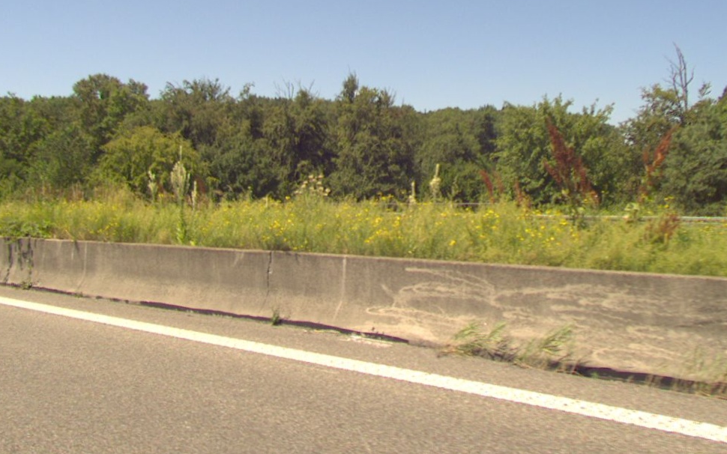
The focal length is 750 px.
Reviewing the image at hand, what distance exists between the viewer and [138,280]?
10197 mm

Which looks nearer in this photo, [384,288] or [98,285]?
[384,288]

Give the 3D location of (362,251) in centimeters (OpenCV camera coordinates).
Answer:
(-1, 25, 830)

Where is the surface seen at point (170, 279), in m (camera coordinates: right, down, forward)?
(-2.55, 0.67, 9.83)

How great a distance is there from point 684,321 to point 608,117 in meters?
29.4

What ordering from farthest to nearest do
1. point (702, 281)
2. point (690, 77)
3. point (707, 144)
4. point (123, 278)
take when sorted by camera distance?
1. point (690, 77)
2. point (707, 144)
3. point (123, 278)
4. point (702, 281)

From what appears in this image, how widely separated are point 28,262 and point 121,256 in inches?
102

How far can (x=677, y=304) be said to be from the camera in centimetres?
599

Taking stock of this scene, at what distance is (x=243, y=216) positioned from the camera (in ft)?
35.8

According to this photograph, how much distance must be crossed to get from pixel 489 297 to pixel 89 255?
660 centimetres

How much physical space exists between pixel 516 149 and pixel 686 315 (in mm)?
27854

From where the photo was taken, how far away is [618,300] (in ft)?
20.5

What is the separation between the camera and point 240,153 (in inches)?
2617

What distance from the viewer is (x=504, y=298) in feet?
22.5

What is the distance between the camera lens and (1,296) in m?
11.3

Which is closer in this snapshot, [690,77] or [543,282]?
[543,282]

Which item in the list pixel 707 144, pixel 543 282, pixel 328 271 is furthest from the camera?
pixel 707 144

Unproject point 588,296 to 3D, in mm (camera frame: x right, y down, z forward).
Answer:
(1891, 564, 6401)

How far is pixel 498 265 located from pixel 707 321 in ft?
5.90

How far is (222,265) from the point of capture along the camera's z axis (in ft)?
30.3

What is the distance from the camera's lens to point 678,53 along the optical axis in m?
51.9

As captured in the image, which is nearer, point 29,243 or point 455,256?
point 455,256

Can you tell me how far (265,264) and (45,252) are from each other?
5012 mm
